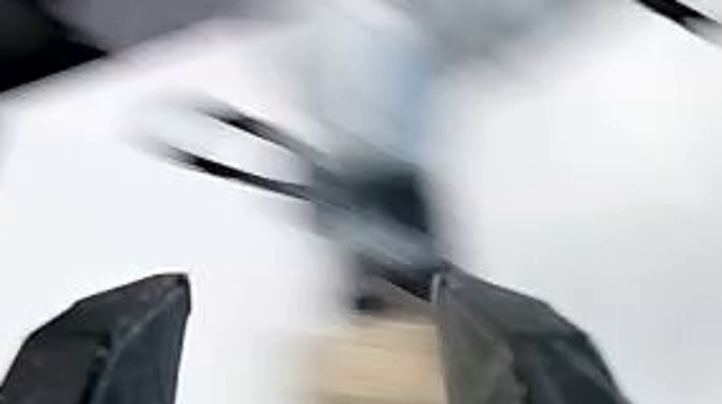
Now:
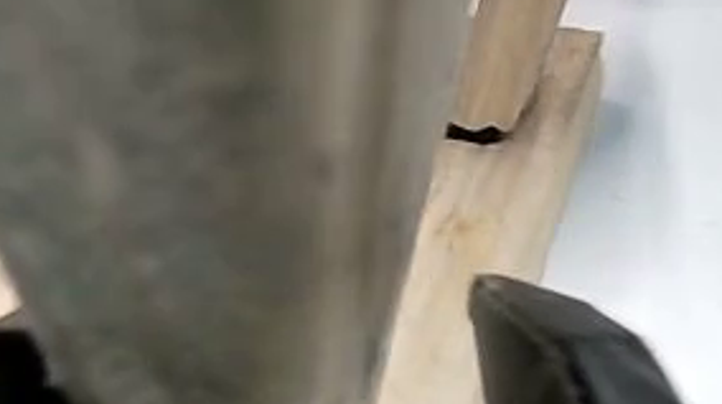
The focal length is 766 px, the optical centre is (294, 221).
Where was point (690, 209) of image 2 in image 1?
out of view
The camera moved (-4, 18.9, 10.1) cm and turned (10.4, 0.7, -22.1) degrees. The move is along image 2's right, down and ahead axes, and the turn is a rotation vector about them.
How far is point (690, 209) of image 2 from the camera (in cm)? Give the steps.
Match in image 1: out of view, so can't triangulate
Depth by eye: about 21.9 cm
